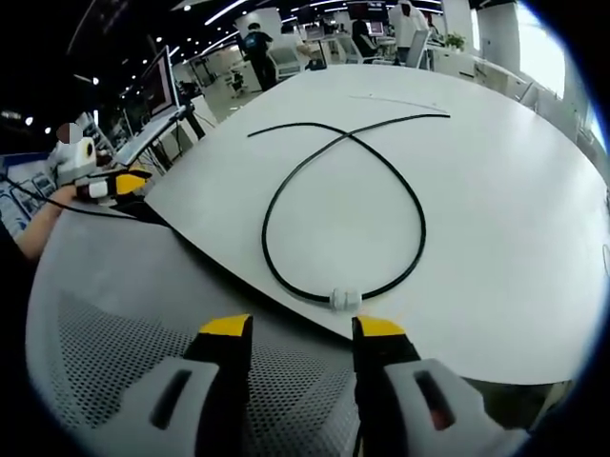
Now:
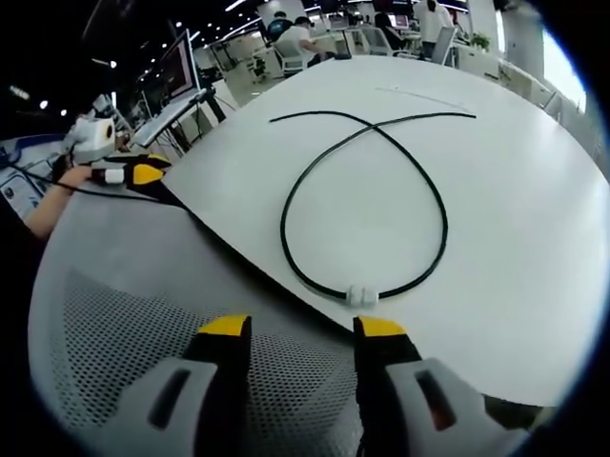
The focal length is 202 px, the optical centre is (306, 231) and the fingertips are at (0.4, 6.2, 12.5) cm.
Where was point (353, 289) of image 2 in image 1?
[336, 293]
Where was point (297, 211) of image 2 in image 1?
[278, 222]
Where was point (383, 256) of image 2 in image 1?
[363, 259]
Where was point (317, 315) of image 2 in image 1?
[303, 320]
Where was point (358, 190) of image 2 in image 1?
[336, 198]
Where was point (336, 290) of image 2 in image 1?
[320, 295]
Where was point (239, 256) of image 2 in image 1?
[223, 269]
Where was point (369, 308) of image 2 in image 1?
[353, 309]
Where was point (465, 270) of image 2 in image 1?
[446, 266]
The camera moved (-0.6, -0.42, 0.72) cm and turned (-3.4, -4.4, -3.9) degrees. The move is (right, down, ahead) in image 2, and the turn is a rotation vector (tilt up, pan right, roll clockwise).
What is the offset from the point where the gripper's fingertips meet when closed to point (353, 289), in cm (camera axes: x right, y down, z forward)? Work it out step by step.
In image 1: (336, 293)
Lens distortion: small
With the camera's turn undone = (336, 293) rotated by (3.4, 4.4, 3.9) degrees = (348, 283)
Shift in y = 283 - 289 = -6 px, too small to triangulate
Depth ≈ 20.5 cm
Right of the camera ≈ 5.0 cm
Down from the camera ≈ 6.3 cm
From the fingertips = (right, down, depth) - fingertips = (5.0, 6.3, 20.5) - (0.4, 6.2, 12.5) = (4.6, 0.1, 8.0) cm
Would closing now pinch that exact spot? no
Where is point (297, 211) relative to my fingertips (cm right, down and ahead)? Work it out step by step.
In image 1: (278, 222)
Lens distortion: small
With the camera's turn undone = (278, 222) rotated by (3.4, 4.4, 3.9) degrees = (295, 209)
Shift in x = 295 - 297 = -2 px, too small to triangulate
Depth ≈ 28.6 cm
Right of the camera = (x - centre x) × depth / focal length = (297 - 306) × 28.6 / 202 = -1.3 cm
Down from the camera = (y - centre y) × depth / focal length = (211 - 231) × 28.6 / 202 = -2.8 cm
From the fingertips = (right, down, depth) - fingertips = (-1.3, -2.8, 28.6) - (0.4, 6.2, 12.5) = (-1.7, -9.0, 16.1) cm
Would closing now pinch that exact spot? no
